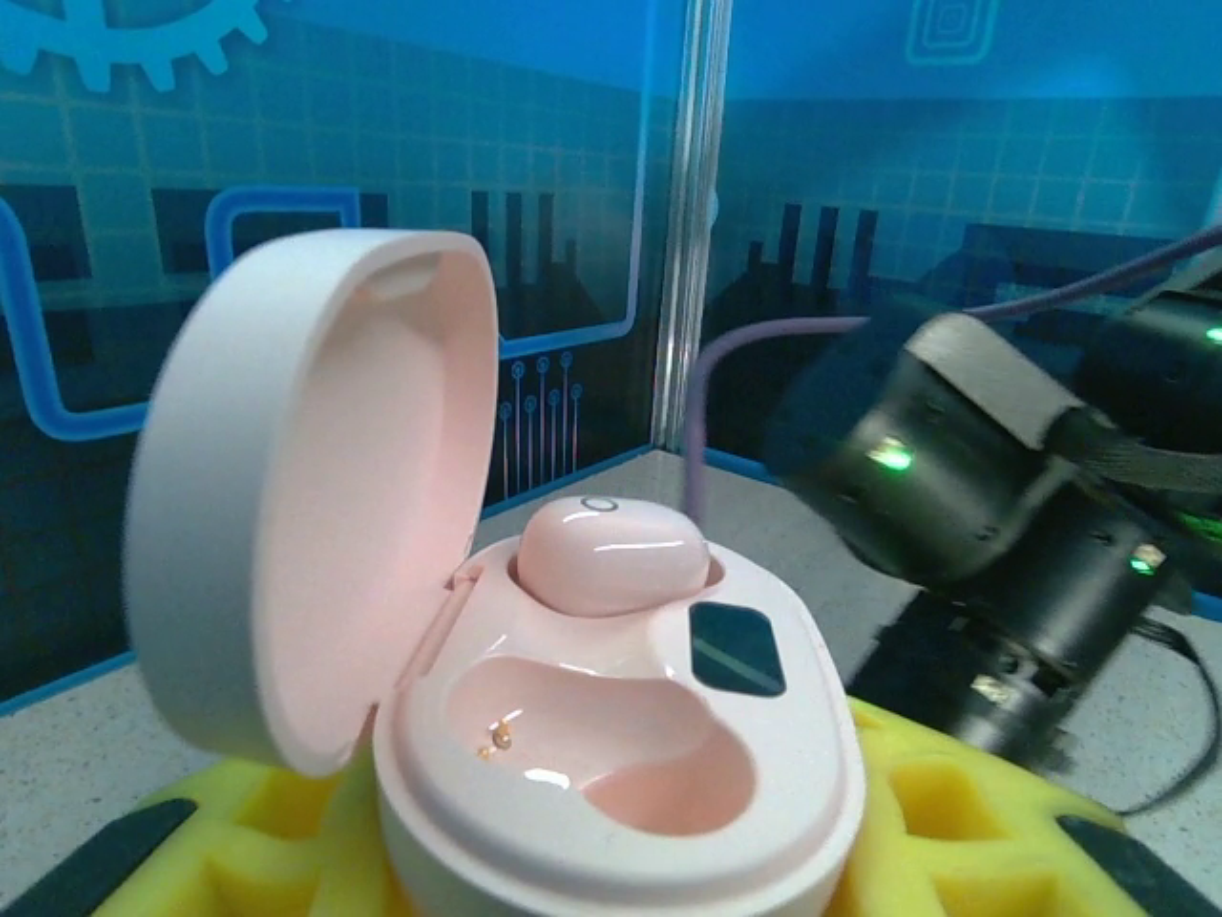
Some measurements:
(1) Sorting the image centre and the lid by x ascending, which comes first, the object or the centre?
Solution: The object.
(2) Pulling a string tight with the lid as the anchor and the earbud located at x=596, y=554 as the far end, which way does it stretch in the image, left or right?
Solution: Right.
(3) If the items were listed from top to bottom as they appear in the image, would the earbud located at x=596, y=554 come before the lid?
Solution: No.
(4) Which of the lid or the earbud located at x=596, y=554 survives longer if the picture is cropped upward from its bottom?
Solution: The lid.
